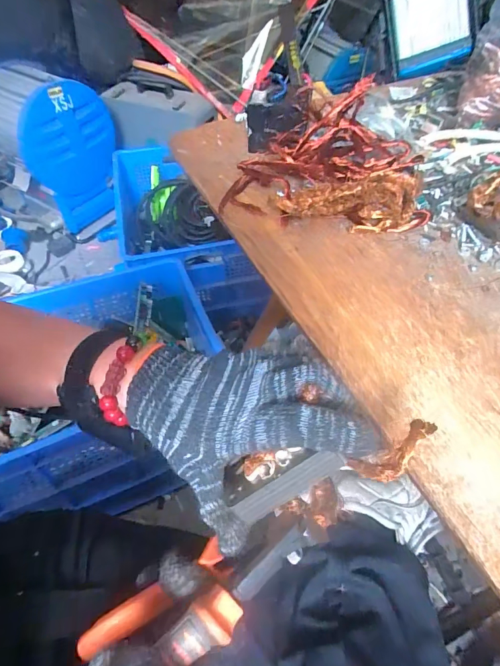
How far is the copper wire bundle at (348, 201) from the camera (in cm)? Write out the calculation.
Opposite edges: (276, 206), (420, 182)
True size ≈ 16.3 cm
Size in pixels = √((420 − 276)² + (206 − 182)²) = 146 px
Focal length ≈ 380 px
Distance = focal length × true size / size in pixels = 380 × 16.3 / 146 = 42.4 cm
